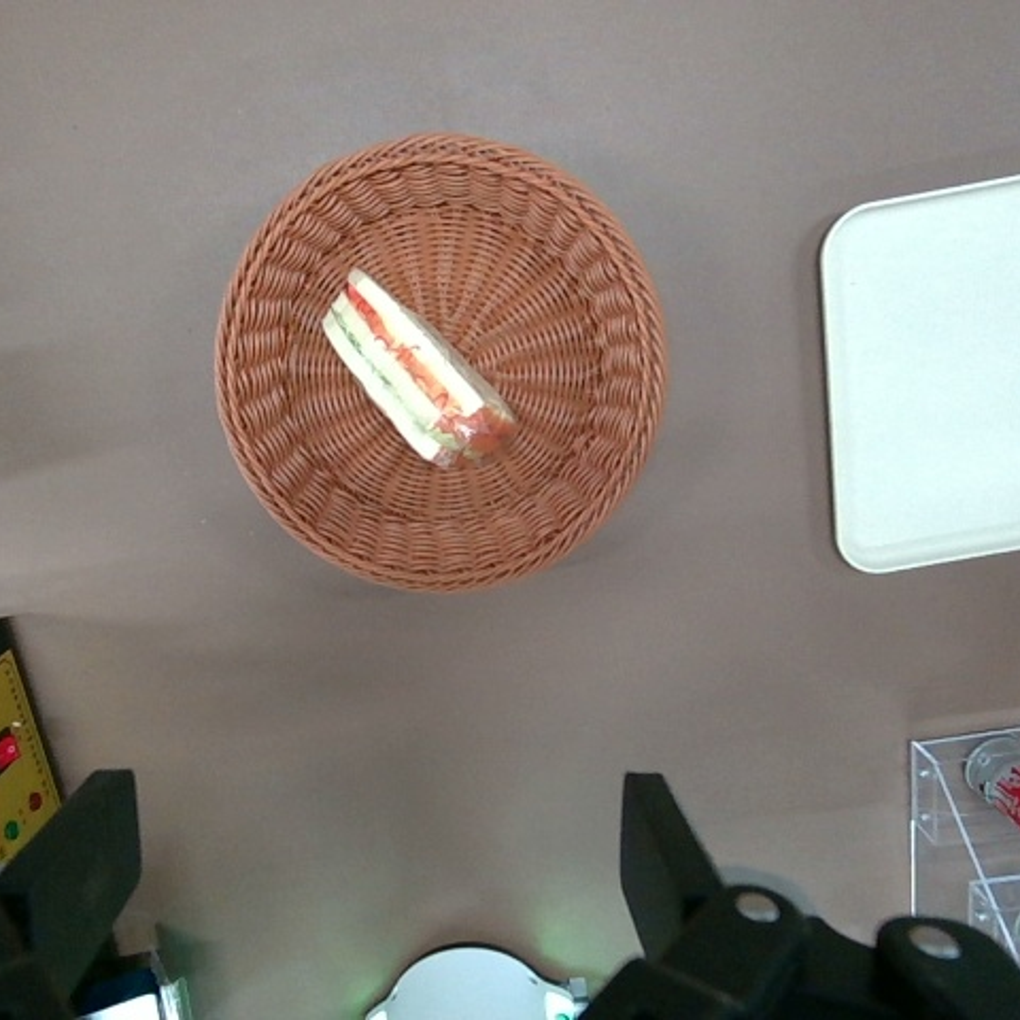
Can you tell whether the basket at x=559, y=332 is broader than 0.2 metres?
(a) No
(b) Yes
b
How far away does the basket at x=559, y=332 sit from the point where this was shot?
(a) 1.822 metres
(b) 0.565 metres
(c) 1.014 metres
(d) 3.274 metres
b
